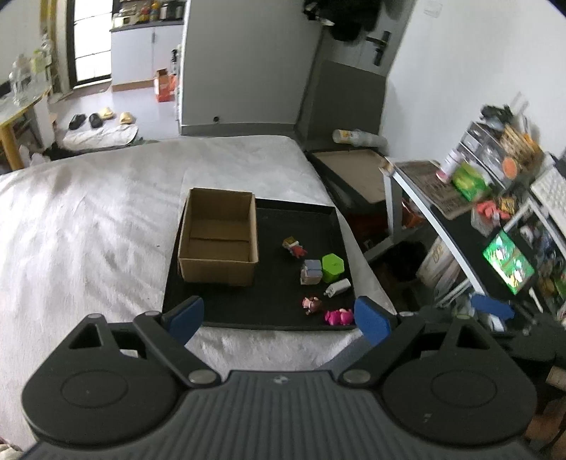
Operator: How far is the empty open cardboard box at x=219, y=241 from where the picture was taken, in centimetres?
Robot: 59 cm.
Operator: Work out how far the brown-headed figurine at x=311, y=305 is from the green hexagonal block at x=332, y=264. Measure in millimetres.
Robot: 107 mm.
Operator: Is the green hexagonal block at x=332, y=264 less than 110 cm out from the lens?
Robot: Yes.
